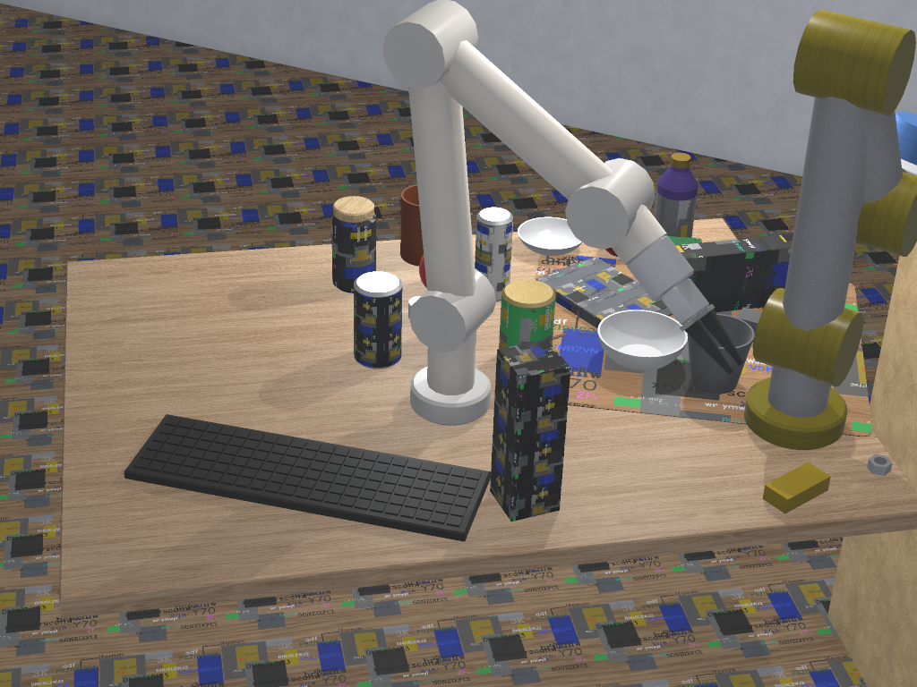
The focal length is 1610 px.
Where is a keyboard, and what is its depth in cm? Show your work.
Pixel: (312, 477)
Edges: (143, 444), (479, 507)
Size in pixels = sqrt((479 - 143)^2 + (507 - 444)^2) = 342 px
Physical size: about 43.3 cm
Depth = focal length * physical size / size in pixels = 1610 * 43.3 / 342 = 203.8 cm
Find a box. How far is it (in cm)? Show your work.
Pixel: (739, 270)
Edges: (732, 240), (739, 309)
Size in pixels = sqrt((739 - 732)^2 + (309 - 240)^2) = 69 px
Physical size: about 10.5 cm
Depth = focal length * physical size / size in pixels = 1610 * 10.5 / 69 = 245.0 cm
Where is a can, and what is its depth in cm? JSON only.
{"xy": [494, 247], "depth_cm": 233.0}
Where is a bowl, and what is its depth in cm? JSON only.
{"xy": [548, 236], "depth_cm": 255.0}
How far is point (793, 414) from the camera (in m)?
2.09
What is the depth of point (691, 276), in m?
2.33
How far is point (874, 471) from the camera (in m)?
2.04
